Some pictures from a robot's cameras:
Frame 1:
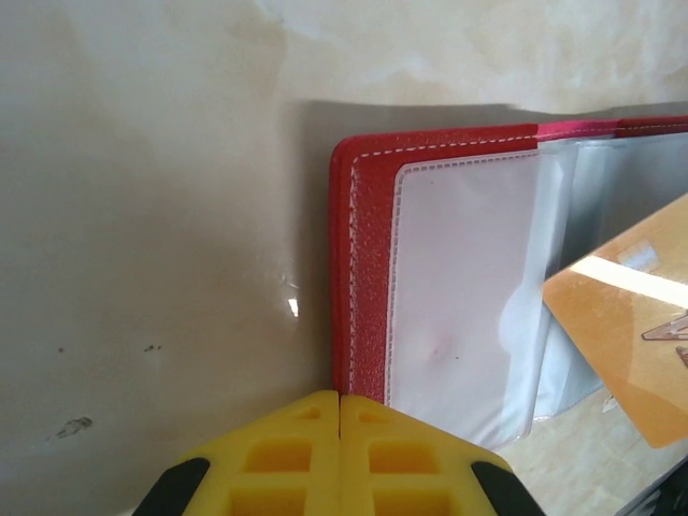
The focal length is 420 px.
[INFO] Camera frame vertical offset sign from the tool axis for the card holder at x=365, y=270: Up.
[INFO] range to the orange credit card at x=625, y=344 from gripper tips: 9.1 cm.
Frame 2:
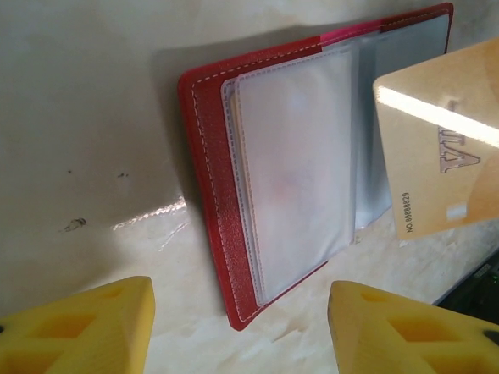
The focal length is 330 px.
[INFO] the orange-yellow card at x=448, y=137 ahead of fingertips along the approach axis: 5.6 cm.
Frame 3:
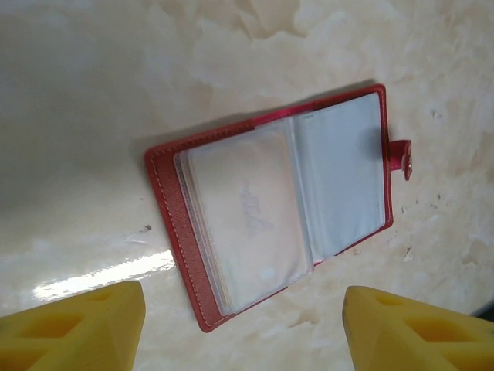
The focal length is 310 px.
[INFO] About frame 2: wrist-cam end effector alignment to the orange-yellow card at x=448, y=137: 8.2 cm to the right / 2.7 cm up.
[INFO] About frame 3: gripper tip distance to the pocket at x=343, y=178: 12.2 cm.
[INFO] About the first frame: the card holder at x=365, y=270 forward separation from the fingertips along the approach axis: 0.9 cm.
